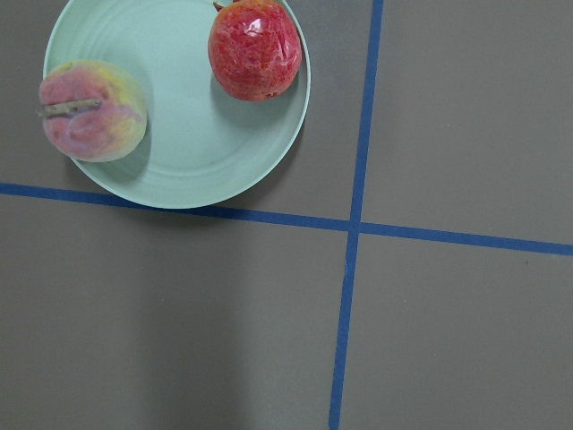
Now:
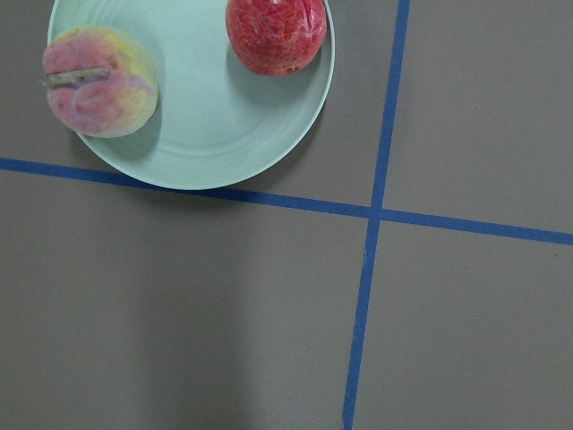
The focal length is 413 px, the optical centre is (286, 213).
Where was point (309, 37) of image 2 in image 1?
[284, 65]
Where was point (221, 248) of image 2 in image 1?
[209, 263]
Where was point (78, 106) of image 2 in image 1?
[72, 134]
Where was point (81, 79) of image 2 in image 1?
[75, 109]
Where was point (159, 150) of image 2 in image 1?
[149, 172]
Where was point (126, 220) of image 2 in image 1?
[119, 239]
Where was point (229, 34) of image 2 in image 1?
[212, 64]
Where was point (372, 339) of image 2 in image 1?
[355, 346]
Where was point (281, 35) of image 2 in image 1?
[258, 64]
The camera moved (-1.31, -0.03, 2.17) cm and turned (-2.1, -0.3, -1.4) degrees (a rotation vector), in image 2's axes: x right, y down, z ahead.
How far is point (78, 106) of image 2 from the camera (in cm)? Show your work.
Match in image 1: (72, 134)
Lens distortion: small
Corrected for the turn = (72, 134) rotated by (2.1, 0.3, 1.4) degrees = (75, 113)
Disparity in y = 113 - 106 = 7 px, too small to triangulate
Estimated depth ≈ 29.1 cm
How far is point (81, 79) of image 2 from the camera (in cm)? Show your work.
Match in image 1: (75, 109)
Lens distortion: small
Corrected for the turn = (75, 109) rotated by (2.1, 0.3, 1.4) degrees = (78, 88)
Disparity in y = 88 - 79 = 9 px, too small to triangulate
Estimated depth ≈ 28.6 cm
